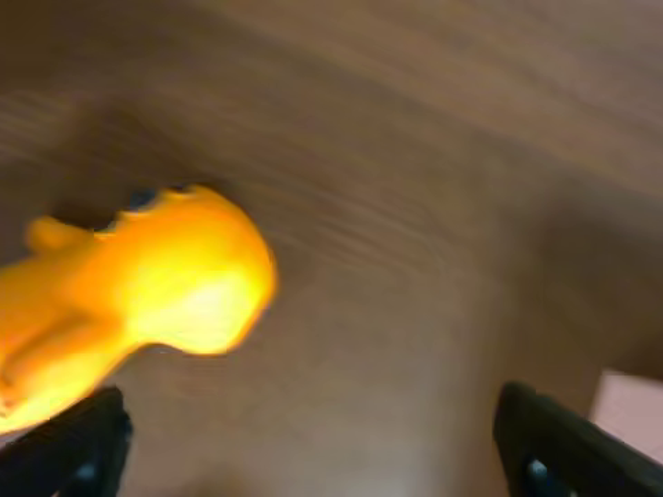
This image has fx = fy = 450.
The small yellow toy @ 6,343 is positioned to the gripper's left.
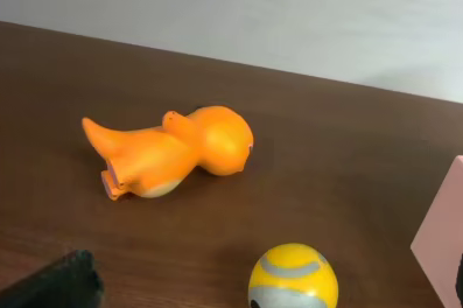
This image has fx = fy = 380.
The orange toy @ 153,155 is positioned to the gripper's left.
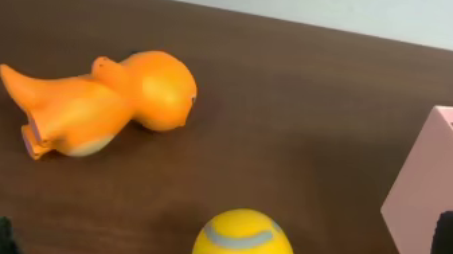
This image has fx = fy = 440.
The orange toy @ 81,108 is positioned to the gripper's left.
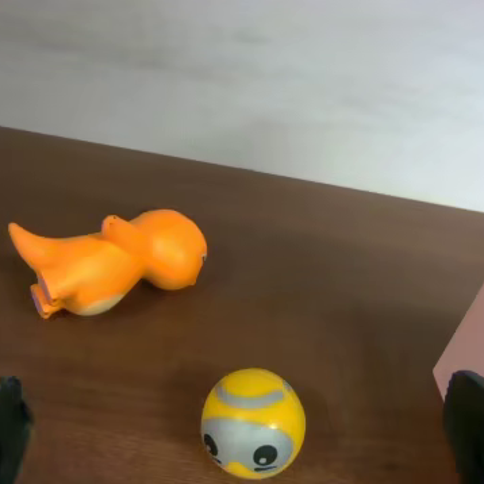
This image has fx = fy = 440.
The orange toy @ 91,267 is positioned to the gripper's left.
